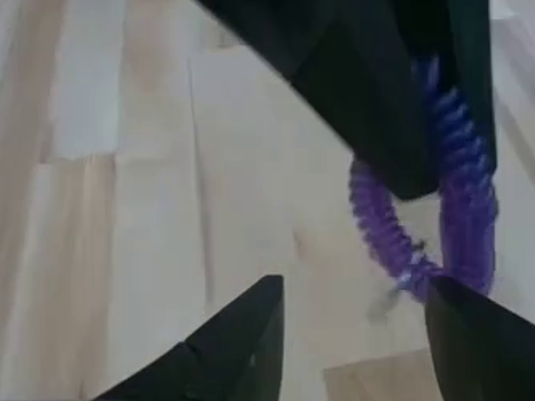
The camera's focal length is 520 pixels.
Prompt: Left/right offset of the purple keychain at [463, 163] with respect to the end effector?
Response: 0.7 inches to the right.

